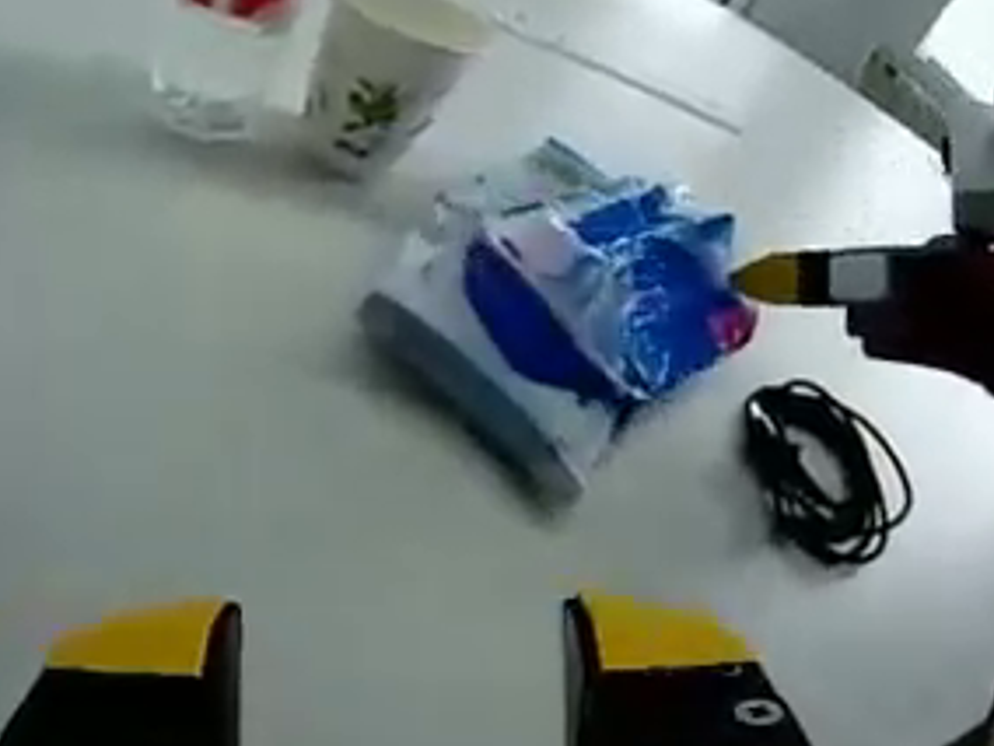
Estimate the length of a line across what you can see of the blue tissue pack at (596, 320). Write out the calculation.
Actual size ≈ 13.3 cm
Edge pixels: (452, 189), (675, 391)
Apparent size = sqrt((675 - 452)^2 + (391 - 189)^2) = 301 px
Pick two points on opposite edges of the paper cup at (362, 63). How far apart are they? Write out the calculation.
Actual size ≈ 5.9 cm
Edge pixels: (322, 36), (435, 113)
Apparent size = sqrt((435 - 322)^2 + (113 - 36)^2) = 137 px
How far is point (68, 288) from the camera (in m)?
0.231
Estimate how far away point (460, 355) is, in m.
0.248
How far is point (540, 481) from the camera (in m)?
0.248
